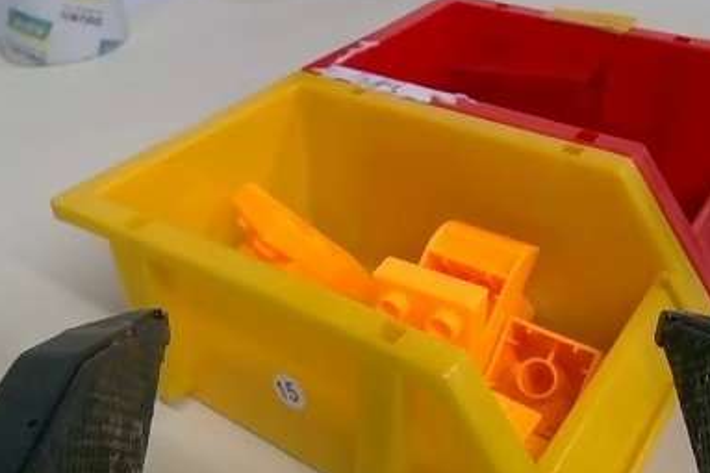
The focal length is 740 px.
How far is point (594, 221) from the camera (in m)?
0.23
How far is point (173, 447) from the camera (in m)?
0.23
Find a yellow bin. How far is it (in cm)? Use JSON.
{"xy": [369, 399], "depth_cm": 17.5}
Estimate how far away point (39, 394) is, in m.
0.07
